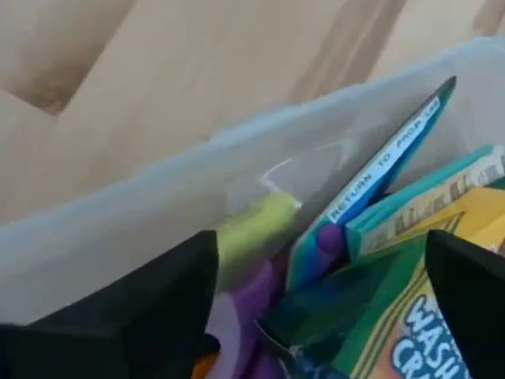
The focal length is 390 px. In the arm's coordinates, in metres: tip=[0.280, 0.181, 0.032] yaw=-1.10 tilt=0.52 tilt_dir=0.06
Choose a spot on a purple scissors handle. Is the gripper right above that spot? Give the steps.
Purple scissors handle: pixel (246, 302)
Going straight down, the gripper lands at: (301, 240)
Error right in the image ≈ -0.018 m
Error up in the image ≈ -0.019 m
Image right, in the arm's axes = (cos(yaw), sin(yaw)) = (cos(-1.10), sin(-1.10)) = (0.454, -0.891)
Image up, in the arm's axes = (-sin(yaw), cos(yaw)) = (0.891, 0.454)
Move = error right × image right + error up × image up = -0.018 × (0.454, -0.891) + (-0.019) × (0.891, 0.454) = (-0.025, 0.007) m
Goal = tip + move = (0.280, 0.181) + (-0.025, 0.007) = (0.255, 0.188) m
Length of the move = √((-0.025)² + 0.007²) = 0.026 m
Lined up (within 0.02 m)? 0.026 ≥ 0.02, so no
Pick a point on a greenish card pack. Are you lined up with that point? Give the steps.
Greenish card pack: pixel (425, 205)
Going straight down, the gripper lands at: (301, 240)
Error right in the image ≈ 0.043 m
Error up in the image ≈ 0.013 m
Image right, in the arm's axes = (cos(yaw), sin(yaw)) = (cos(-1.10), sin(-1.10)) = (0.454, -0.891)
Image up, in the arm's axes = (-sin(yaw), cos(yaw)) = (0.891, 0.454)
Move = error right × image right + error up × image up = 0.043 × (0.454, -0.891) + 0.013 × (0.891, 0.454) = (0.031, -0.032) m
Goal = tip + move = (0.280, 0.181) + (0.031, -0.032) = (0.311, 0.149) m
Length of the move = √(0.031² + (-0.032)²) = 0.045 m
Lined up (within 0.02 m)? 0.045 ≥ 0.02, so no
